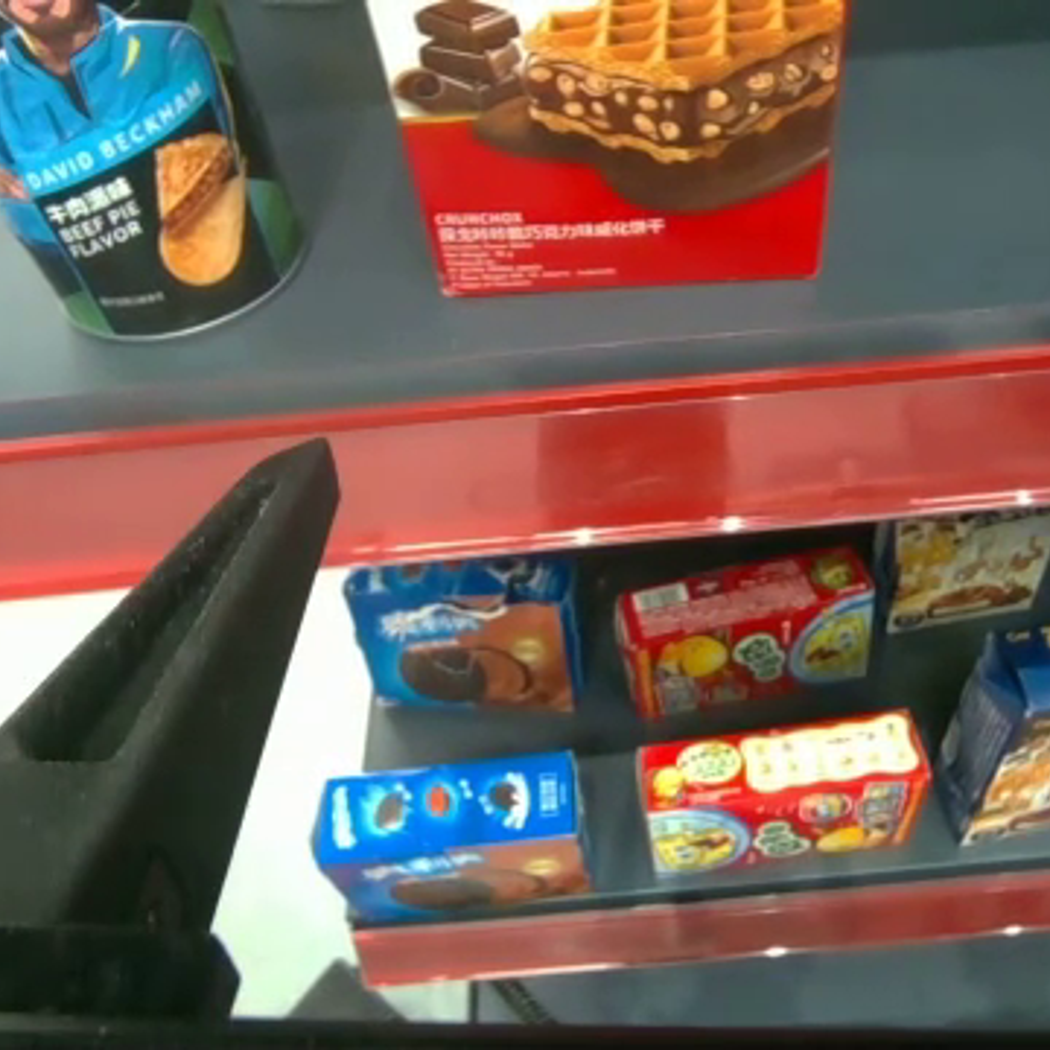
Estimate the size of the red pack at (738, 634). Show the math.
Physical size ≈ 14.7 cm
Edge pixels: (625, 660), (870, 605)
Size in the image = √((870 - 625)² + (660 - 605)²) = 251 px
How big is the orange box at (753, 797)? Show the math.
Physical size ≈ 14.3 cm
Edge pixels: (647, 812), (930, 774)
Size in the image = √((930 - 647)² + (812 - 774)²) = 286 px
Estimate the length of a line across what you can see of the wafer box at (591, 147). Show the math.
Physical size ≈ 9.4 cm
Edge pixels: (406, 147), (829, 147)
Size in the image = 829 - 406 = 423 px
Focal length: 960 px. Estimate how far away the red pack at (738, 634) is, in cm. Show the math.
Depth = focal length · physical size / size in the image = 960 · 14.7 / 251 = 56.2 cm
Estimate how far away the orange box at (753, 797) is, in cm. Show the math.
Depth = focal length · physical size / size in the image = 960 · 14.3 / 286 = 48.0 cm
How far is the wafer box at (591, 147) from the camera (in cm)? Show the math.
Depth = focal length · physical size / size in the image = 960 · 9.4 / 423 = 21.3 cm
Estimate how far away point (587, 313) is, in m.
0.238
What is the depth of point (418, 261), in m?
0.258
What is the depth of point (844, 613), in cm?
56.0
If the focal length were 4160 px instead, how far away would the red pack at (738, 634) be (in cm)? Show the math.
Depth = focal length · physical size / size in the image = 4160 · 14.7 / 251 = 243.6 cm
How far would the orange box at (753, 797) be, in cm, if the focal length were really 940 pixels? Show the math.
Depth = focal length · physical size / size in the image = 940 · 14.3 / 286 = 47.0 cm
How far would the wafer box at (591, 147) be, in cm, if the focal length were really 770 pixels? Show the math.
Depth = focal length · physical size / size in the image = 770 · 9.4 / 423 = 17.1 cm
